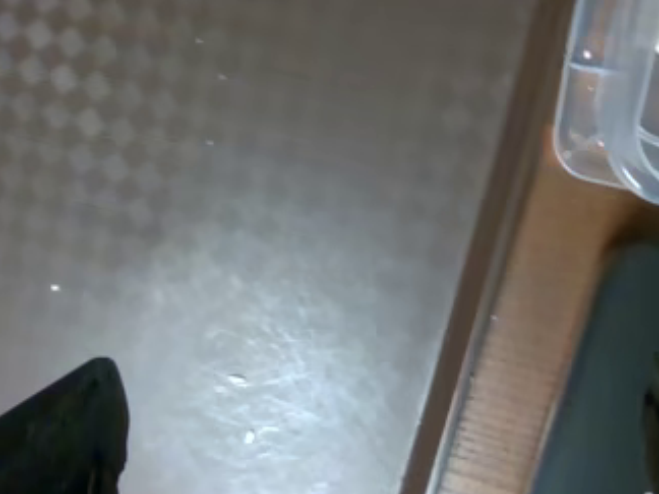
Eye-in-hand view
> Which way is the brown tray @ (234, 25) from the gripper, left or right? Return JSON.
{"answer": "left"}
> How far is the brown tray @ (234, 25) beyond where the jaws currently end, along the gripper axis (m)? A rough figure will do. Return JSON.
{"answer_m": 0.23}
